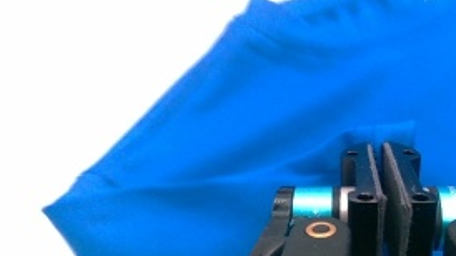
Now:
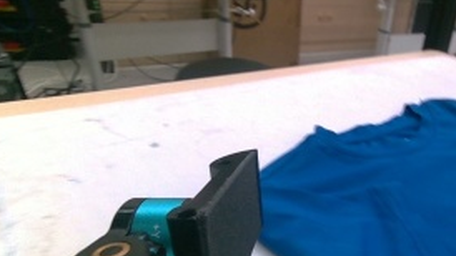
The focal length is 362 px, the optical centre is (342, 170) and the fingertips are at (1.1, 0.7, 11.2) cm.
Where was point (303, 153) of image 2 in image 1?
[222, 64]
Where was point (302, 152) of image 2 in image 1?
[219, 60]
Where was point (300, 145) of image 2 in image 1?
[217, 45]
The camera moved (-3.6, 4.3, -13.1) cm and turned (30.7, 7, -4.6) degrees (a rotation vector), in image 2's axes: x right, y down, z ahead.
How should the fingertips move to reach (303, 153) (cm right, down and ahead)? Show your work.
In image 1: (222, 64)
Lens distortion: small
Corrected for the turn = (222, 64) rotated by (-30.7, -7, 4.6) degrees = (174, 251)
Parallax in x = 174 - 303 = -129 px
Pixels from centre = 174 - 342 = -168 px
Depth = (focal length * move right - pixels from centre * move ahead) / parallax = (362 * (-3.6) - (-168) * (-13.1)) / (-129) = (-1303.2 - 2200.8) / (-129) = -3504 / (-129) = 27.2 cm
Right of the camera = (x - centre x) * depth / focal length = (303 - 342) * 27.2 / 362 = -2.9 cm
Down from the camera = (y - centre y) * depth / focal length = (153 - 170) * 27.2 / 362 = -1.3 cm
From the fingertips = (right, down, depth) - fingertips = (-2.9, -1.3, 27.2) - (1.1, 0.7, 11.2) = (-4.0, -2.0, 16.0) cm
Between the fingers? no
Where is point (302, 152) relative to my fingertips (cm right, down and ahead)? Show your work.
In image 1: (219, 60)
Lens distortion: small
Corrected for the turn = (219, 60) rotated by (-30.7, -7, 4.6) degrees = (172, 247)
Parallax in x = 172 - 302 = -130 px
Pixels from centre = 172 - 342 = -170 px
Depth = (focal length * move right - pixels from centre * move ahead) / parallax = (362 * (-3.6) - (-170) * (-13.1)) / (-130) = (-1303.2 - 2227) / (-130) = -3530.2 / (-130) = 27.2 cm
Right of the camera = (x - centre x) * depth / focal length = (302 - 342) * 27.2 / 362 = -3.0 cm
Down from the camera = (y - centre y) * depth / focal length = (152 - 170) * 27.2 / 362 = -1.4 cm
From the fingertips = (right, down, depth) - fingertips = (-3.0, -1.4, 27.2) - (1.1, 0.7, 11.2) = (-4.1, -2.1, 16.0) cm
Between the fingers? no
